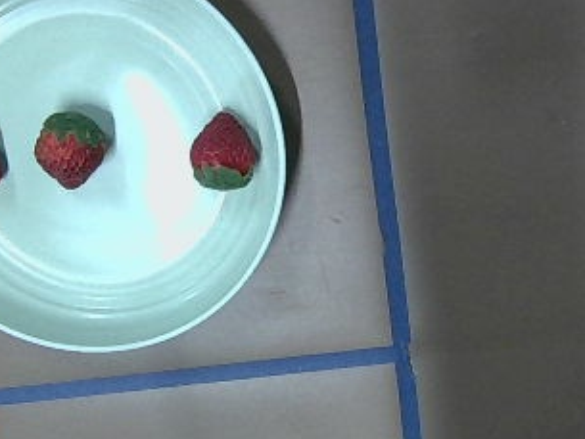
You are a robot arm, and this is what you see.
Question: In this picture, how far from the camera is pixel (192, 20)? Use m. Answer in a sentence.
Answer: It's about 0.425 meters away.

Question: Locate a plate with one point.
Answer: (60, 288)

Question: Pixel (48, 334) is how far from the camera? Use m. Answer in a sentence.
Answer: I'd estimate 0.463 meters.

